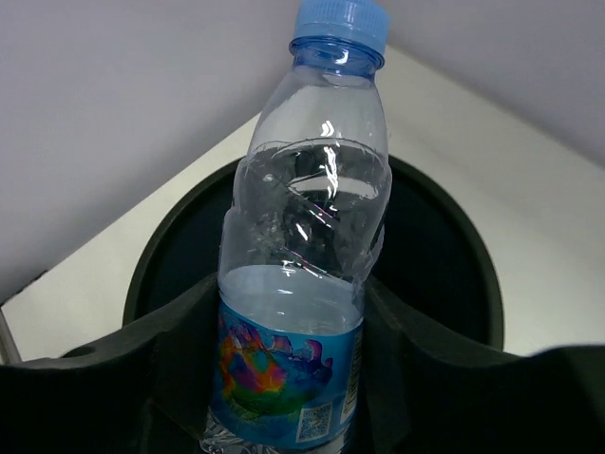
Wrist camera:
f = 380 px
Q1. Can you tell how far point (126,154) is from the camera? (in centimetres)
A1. 52.7 centimetres

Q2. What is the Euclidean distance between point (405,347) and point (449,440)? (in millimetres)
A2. 20 millimetres

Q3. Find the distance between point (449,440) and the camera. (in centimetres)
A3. 6.0 centimetres

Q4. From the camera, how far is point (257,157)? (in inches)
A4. 4.7 inches

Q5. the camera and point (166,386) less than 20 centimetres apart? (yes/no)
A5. yes

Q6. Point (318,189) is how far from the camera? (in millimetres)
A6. 114 millimetres

